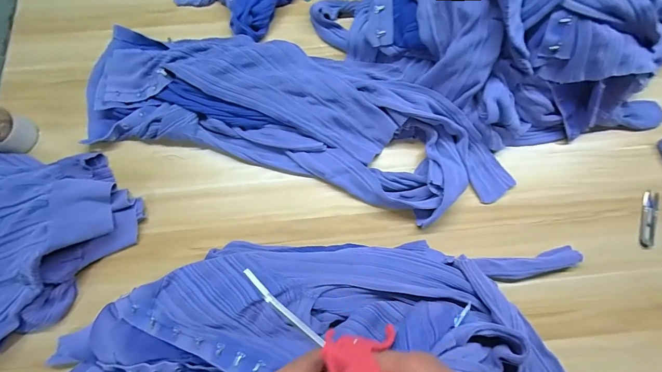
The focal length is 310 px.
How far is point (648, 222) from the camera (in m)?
0.537
